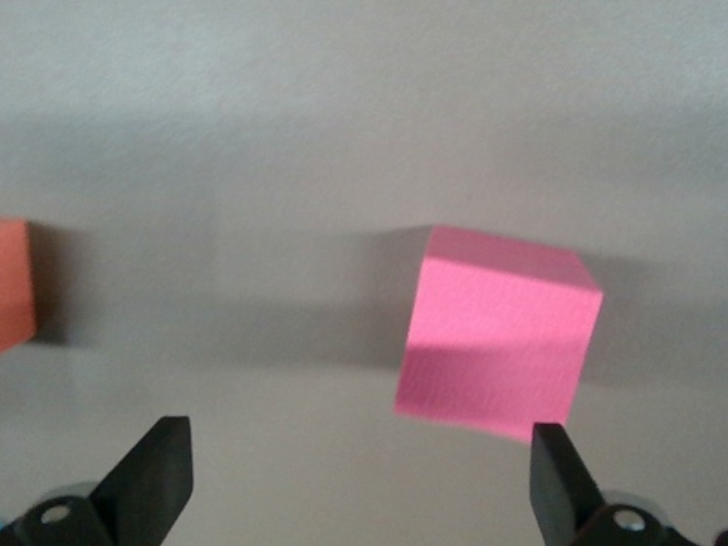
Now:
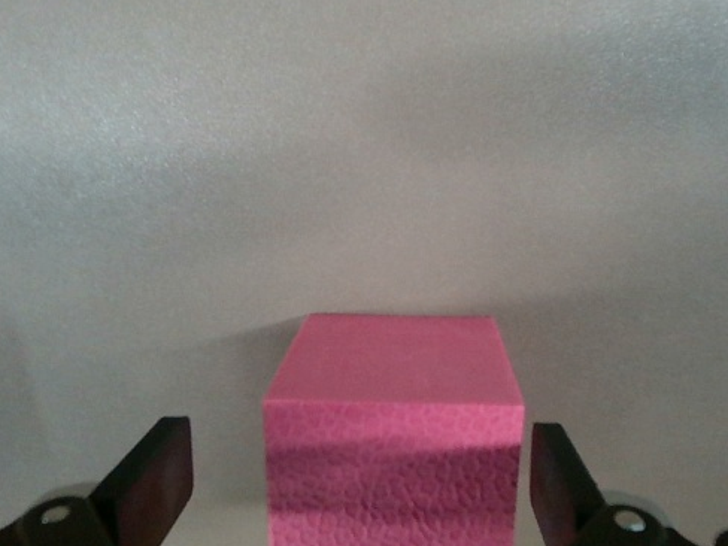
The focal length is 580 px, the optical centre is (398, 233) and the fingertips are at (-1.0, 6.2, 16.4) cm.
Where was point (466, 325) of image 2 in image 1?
[552, 257]
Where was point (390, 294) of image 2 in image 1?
[497, 223]
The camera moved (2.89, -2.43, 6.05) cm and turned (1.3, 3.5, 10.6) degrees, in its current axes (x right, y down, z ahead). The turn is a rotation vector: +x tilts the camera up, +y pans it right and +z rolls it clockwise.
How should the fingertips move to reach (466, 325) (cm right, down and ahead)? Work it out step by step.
In image 1: (552, 257)
Lens distortion: small
With the camera's turn undone = (552, 257) rotated by (-1.3, -3.5, -10.6) degrees = (518, 245)
Parallax in y = 245 − 325 = -80 px
Pixels from centre = 245 − 233 = 12 px
Depth = (focal length × move down − pixels from centre × move ahead) ÷ parallax = (580 × (-2.43) − 12 × 6.05) ÷ (-80) = (-1409.4 − 72.6) ÷ (-80) = -1482 ÷ (-80) = 18.5 cm
Right of the camera = (x − centre x) × depth ÷ focal length = (466 − 398) × 18.5 ÷ 580 = 2.2 cm
Down from the camera = (y − centre y) × depth ÷ focal length = (325 − 233) × 18.5 ÷ 580 = 2.9 cm
From the fingertips = (right, down, depth) − fingertips = (2.2, 2.9, 18.5) − (-1.0, 6.2, 16.4) = (3.2, -3.3, 2.1) cm
Would closing now pinch that exact spot? no
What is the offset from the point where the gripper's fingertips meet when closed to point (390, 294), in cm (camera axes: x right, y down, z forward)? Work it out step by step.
In image 1: (497, 223)
Lens distortion: small
With the camera's turn undone = (497, 223) rotated by (-1.3, -3.5, -10.6) degrees = (459, 221)
Parallax in y = 221 − 294 = -73 px
Pixels from centre = 221 − 233 = -12 px
Depth = (focal length × move down − pixels from centre × move ahead) ÷ parallax = (580 × (-2.43) − (-12) × 6.05) ÷ (-73) = (-1409.4 − (-72.6)) ÷ (-73) = -1336.8 ÷ (-73) = 18.3 cm
Right of the camera = (x − centre x) × depth ÷ focal length = (390 − 398) × 18.3 ÷ 580 = -0.3 cm
Down from the camera = (y − centre y) × depth ÷ focal length = (294 − 233) × 18.3 ÷ 580 = 1.9 cm
From the fingertips = (right, down, depth) − fingertips = (-0.3, 1.9, 18.3) − (-1.0, 6.2, 16.4) = (0.7, -4.3, 1.9) cm
Would closing now pinch that exact spot? no
